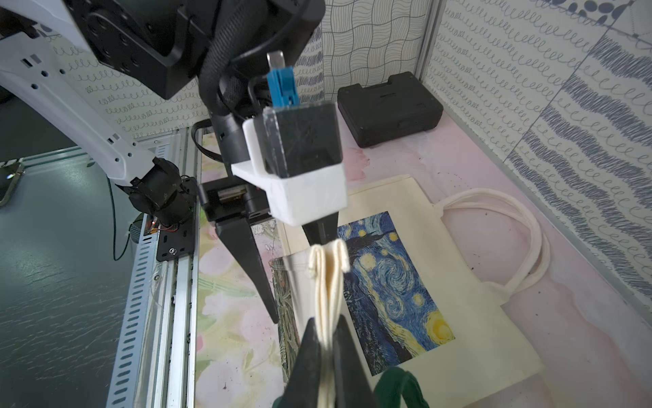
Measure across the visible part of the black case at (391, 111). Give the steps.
Actual span ~ 16.0 cm
Edges: (384, 83), (399, 137)
Span in pixels = sqrt((399 - 384)**2 + (137 - 83)**2) = 56 px
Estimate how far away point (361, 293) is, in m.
0.40
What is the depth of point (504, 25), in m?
0.49
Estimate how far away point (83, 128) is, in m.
0.32
